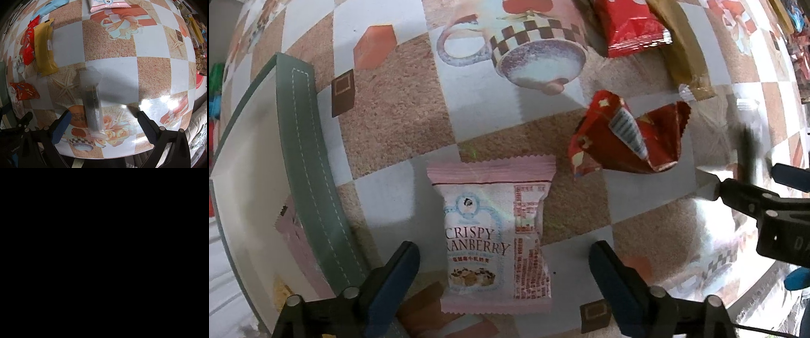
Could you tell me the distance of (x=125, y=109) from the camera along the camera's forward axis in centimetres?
10.7

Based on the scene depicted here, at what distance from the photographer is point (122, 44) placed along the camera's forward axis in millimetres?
86

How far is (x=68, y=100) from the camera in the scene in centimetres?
10.2

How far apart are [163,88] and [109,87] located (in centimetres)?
8.5

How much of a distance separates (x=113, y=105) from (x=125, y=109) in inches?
0.69

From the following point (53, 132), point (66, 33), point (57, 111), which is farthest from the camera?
point (57, 111)

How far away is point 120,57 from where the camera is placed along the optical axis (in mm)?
91

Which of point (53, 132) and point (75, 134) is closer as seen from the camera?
point (53, 132)

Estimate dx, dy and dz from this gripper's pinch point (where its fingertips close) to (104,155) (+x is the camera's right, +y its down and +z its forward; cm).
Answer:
(-0.2, 12.0, 0.6)

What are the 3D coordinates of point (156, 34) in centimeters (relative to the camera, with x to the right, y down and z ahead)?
(7.8, -8.0, 7.9)

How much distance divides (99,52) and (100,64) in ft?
0.045

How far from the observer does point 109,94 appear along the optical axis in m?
0.101

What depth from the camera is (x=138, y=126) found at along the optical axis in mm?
115

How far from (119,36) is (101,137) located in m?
0.155

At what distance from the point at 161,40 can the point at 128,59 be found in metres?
0.069

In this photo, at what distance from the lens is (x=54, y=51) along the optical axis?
0.086m

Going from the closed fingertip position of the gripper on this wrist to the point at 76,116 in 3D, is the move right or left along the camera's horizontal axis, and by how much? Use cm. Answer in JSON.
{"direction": "left", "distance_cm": 4.2}

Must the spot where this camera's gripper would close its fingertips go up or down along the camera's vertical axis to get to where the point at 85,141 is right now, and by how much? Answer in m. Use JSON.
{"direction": "down", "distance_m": 0.060}

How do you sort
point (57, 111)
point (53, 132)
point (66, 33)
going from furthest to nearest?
point (57, 111) > point (66, 33) > point (53, 132)

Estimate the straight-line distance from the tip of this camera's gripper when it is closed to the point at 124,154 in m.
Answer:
0.131

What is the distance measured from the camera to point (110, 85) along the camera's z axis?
0.324ft

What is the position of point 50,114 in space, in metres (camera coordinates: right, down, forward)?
(-0.093, 0.045, 0.108)

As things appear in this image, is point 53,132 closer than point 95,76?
Yes

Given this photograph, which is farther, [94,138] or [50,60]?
[94,138]

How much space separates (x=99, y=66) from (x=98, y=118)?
2.75 inches

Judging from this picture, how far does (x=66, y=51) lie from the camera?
0.285ft

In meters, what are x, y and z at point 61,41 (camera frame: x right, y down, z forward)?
(-0.058, -0.063, 0.083)
